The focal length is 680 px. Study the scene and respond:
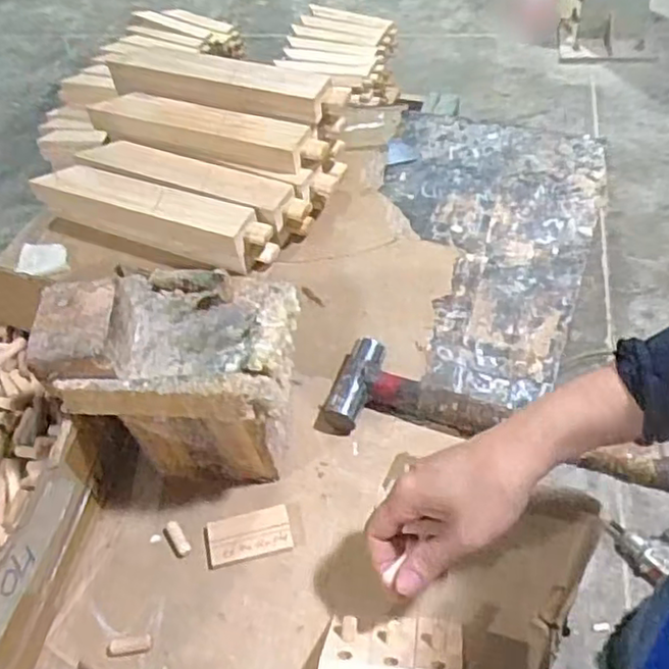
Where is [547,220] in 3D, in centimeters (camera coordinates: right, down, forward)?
(22.9, -12.3, 73.7)

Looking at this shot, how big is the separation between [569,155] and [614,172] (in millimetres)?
1402

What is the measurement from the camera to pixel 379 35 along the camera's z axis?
191.3cm

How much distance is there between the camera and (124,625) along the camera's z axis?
51.3 centimetres

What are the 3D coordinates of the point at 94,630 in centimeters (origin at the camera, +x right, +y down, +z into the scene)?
(-18.0, 22.3, 51.3)

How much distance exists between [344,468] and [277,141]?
0.36 metres

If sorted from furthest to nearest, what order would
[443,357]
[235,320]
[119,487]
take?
[443,357]
[119,487]
[235,320]

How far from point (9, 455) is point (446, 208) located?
502 mm

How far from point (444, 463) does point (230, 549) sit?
21.2cm

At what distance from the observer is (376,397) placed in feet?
1.97

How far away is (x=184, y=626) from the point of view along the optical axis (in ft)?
1.66

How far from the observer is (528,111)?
230.7cm

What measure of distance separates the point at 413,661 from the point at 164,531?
0.22 m

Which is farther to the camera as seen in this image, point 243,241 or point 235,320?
point 243,241

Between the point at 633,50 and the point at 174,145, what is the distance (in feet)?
7.30

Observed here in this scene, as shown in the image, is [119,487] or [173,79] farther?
[173,79]

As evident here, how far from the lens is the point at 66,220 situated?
0.81 m

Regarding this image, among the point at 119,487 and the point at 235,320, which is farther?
the point at 119,487

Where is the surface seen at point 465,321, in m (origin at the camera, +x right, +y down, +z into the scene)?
(0.127, -0.012, 0.663)

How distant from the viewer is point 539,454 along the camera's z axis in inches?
15.19

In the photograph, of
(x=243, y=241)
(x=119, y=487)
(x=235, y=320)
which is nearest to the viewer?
(x=235, y=320)

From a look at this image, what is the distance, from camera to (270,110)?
744 millimetres

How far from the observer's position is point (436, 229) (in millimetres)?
746
